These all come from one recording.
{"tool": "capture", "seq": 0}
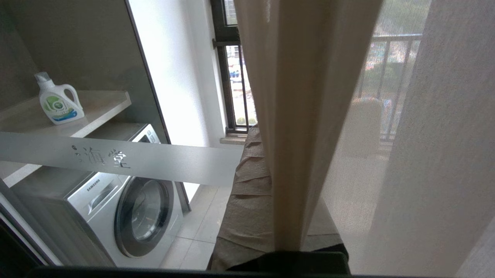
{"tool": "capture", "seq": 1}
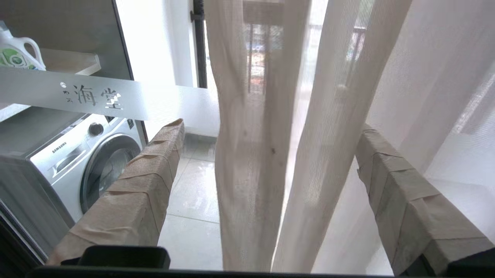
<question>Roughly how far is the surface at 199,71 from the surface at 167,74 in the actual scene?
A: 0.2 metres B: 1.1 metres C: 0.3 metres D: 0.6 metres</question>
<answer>C</answer>
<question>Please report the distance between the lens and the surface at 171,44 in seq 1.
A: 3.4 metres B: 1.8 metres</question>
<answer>B</answer>
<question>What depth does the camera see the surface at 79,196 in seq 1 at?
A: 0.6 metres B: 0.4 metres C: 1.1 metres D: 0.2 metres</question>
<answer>C</answer>
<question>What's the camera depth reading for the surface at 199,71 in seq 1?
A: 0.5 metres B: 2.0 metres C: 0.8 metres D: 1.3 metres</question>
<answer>B</answer>
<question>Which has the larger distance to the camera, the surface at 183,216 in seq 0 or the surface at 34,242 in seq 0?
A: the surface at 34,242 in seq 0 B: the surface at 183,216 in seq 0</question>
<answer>B</answer>
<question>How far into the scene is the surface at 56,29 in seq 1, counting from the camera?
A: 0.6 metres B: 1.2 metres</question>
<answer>B</answer>
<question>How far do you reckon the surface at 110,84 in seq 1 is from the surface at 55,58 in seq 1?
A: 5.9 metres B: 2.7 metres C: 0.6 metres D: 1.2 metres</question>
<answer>D</answer>
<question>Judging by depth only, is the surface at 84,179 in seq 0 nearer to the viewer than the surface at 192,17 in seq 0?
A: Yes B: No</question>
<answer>A</answer>
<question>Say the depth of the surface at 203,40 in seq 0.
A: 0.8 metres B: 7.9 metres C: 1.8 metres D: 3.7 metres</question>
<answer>C</answer>
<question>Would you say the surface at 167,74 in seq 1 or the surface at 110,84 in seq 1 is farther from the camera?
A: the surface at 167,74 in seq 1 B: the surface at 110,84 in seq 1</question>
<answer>A</answer>
